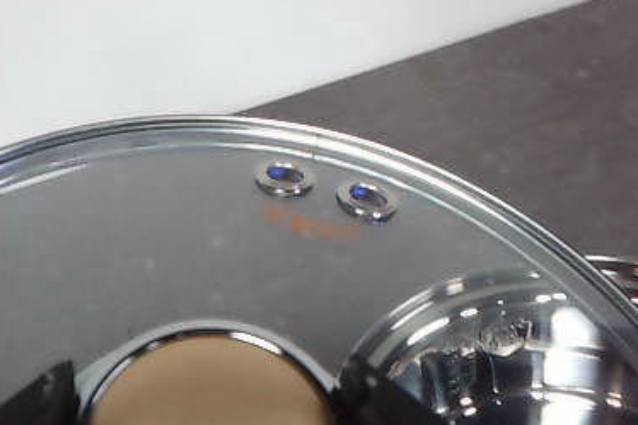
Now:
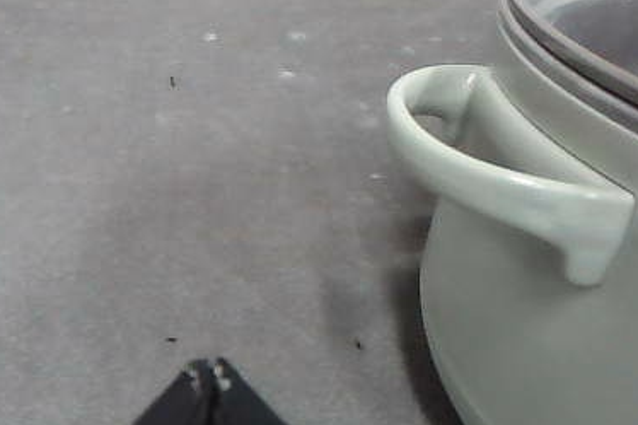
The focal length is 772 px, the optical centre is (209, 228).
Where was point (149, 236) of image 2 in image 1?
out of view
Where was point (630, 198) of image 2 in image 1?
out of view
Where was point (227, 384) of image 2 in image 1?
on the gripper
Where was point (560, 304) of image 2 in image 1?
out of view
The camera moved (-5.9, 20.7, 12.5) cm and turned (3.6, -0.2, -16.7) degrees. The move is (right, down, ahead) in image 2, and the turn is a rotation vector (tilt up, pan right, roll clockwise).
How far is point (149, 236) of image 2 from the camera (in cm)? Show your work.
In image 1: out of view, so can't triangulate
Estimated depth ≈ 36.4 cm
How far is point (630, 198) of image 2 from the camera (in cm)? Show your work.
In image 1: out of view, so can't triangulate
Estimated depth ≈ 16.7 cm
